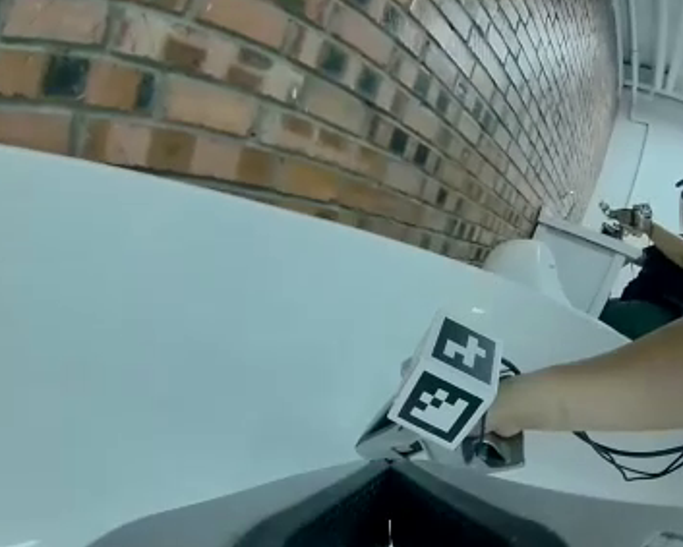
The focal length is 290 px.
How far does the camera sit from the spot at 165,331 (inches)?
12
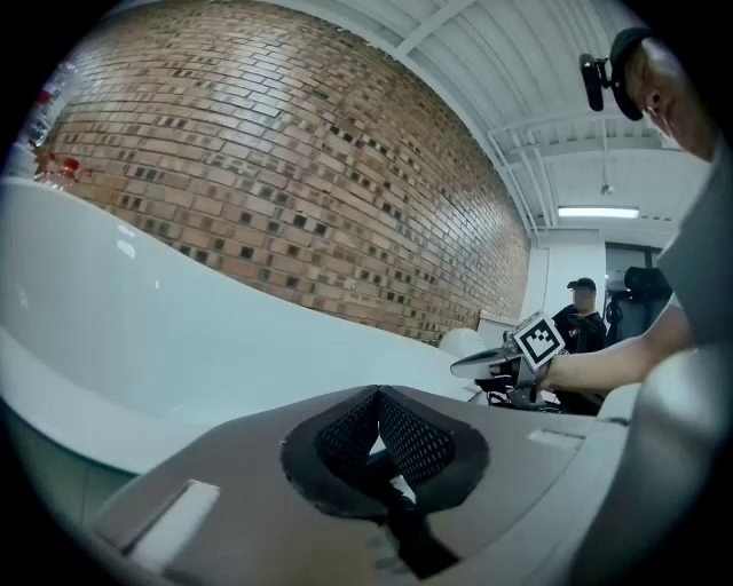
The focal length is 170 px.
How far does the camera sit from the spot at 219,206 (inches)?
18
